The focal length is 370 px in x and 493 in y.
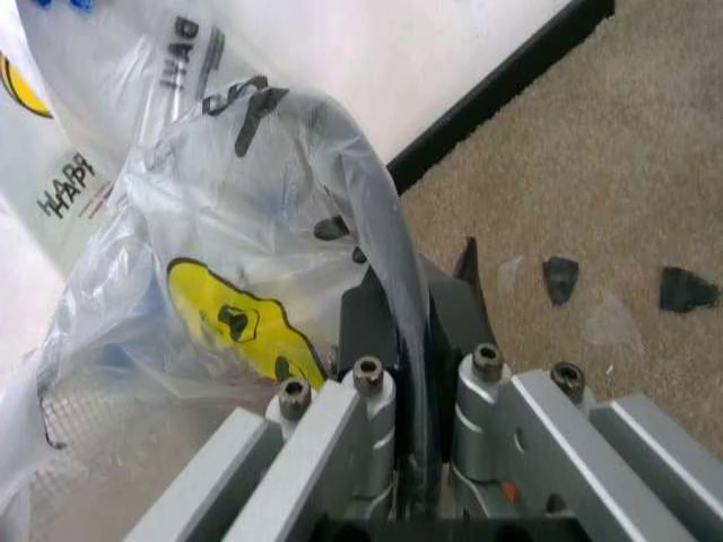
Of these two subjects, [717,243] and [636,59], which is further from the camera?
[636,59]

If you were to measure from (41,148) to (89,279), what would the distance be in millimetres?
230

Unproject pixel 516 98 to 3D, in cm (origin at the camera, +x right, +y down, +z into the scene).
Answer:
(22.3, -18.4, 51.0)

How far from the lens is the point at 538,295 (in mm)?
411

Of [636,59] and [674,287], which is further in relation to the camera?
[636,59]

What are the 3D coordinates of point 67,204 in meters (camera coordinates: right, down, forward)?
(-0.281, -0.051, 0.352)

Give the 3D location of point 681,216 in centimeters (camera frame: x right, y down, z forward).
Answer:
(33.1, -4.5, 37.1)

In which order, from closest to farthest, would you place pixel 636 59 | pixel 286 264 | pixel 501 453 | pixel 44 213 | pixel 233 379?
pixel 501 453, pixel 286 264, pixel 233 379, pixel 44 213, pixel 636 59

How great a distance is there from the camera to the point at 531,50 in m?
0.482

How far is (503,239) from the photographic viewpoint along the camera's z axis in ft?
1.488

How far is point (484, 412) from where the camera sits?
0.083 meters

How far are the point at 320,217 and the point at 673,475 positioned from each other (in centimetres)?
10.5

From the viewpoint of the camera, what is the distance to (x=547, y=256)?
42.1cm

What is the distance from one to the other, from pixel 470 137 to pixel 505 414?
1.618ft

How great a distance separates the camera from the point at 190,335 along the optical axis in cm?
17.2

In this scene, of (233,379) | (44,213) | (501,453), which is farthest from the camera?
(44,213)

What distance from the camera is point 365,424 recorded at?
79mm

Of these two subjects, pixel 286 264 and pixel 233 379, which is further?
pixel 233 379

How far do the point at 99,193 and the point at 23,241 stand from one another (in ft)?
0.448

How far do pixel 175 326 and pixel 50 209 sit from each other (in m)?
0.281

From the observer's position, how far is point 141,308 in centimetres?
17.2

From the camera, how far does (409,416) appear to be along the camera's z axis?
9.6 cm

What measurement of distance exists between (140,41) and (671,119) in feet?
1.792
